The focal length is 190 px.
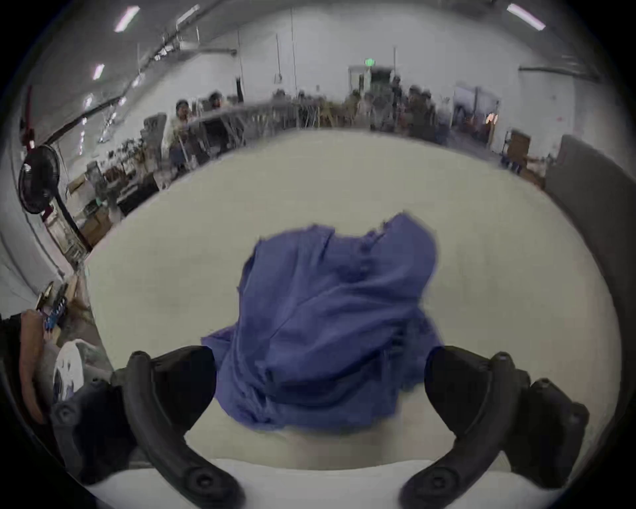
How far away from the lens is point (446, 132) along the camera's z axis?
3877 millimetres

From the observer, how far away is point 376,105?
2.606 metres
